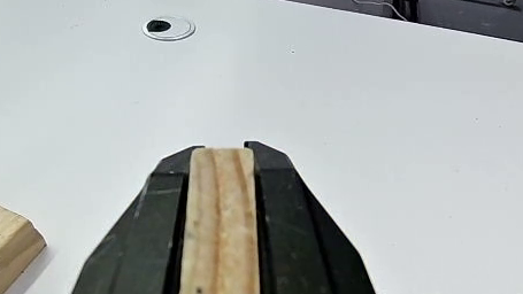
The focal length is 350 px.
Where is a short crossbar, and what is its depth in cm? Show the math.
Position in the image: (222, 233)
Opposite edges: (181, 271), (259, 271)
Apparent size = 259 - 181 = 78 px
Real size: about 1.3 cm
Depth = focal length * real size / apparent size = 350 * 1.3 / 78 = 5.8 cm
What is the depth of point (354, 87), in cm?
29.1
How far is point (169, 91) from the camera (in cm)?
28.5
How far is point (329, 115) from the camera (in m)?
0.27
